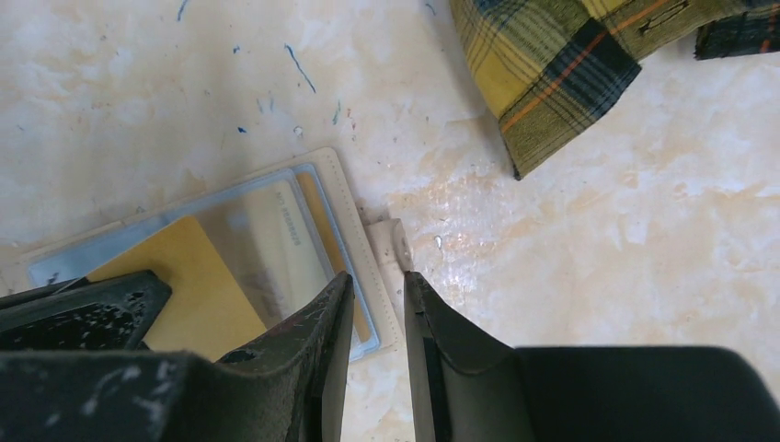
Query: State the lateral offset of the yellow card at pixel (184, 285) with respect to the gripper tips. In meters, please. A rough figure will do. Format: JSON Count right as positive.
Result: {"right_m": -0.07}
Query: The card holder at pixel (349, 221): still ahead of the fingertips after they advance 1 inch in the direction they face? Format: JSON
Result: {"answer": true}
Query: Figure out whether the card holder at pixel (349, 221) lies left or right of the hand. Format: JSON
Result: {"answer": "left"}
